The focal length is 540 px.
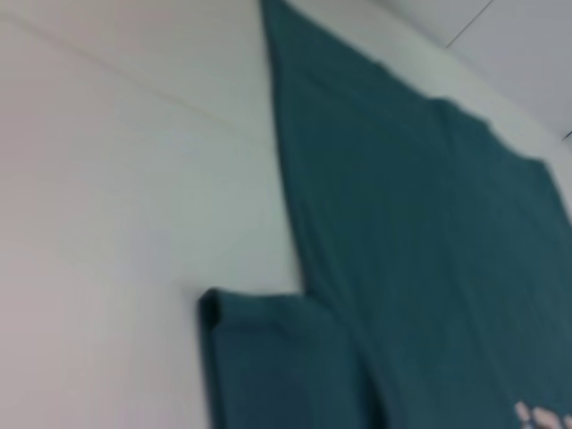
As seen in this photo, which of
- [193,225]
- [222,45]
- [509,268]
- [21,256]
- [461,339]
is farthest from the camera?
[509,268]

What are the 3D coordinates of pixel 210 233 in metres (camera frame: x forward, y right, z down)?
(0.301, -0.038, 0.009)

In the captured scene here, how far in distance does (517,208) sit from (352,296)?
40.7 centimetres

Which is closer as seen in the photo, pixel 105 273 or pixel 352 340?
pixel 105 273

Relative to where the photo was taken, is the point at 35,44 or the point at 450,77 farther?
the point at 450,77

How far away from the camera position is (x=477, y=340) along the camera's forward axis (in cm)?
40.0

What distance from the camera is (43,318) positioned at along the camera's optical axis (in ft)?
0.70

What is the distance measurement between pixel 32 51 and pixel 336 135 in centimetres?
25.8

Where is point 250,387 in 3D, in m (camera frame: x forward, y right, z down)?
(0.251, -0.013, 0.078)

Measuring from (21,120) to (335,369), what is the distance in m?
0.20

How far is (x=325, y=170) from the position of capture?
16.83 inches

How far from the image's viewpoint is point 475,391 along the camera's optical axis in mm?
356

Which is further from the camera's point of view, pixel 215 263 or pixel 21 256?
pixel 215 263

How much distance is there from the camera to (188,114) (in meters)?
0.36

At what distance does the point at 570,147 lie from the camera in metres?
1.17

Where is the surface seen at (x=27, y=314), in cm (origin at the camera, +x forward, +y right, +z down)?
(21.0, -9.6, 3.7)

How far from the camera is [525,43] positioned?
1025 mm

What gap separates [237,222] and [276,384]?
0.332 feet

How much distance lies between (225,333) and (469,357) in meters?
0.20

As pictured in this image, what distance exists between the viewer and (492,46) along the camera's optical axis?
102.4 centimetres

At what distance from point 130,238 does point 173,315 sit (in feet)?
0.14

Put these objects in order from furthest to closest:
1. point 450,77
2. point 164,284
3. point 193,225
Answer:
1. point 450,77
2. point 193,225
3. point 164,284

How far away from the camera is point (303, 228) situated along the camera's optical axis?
35.6cm
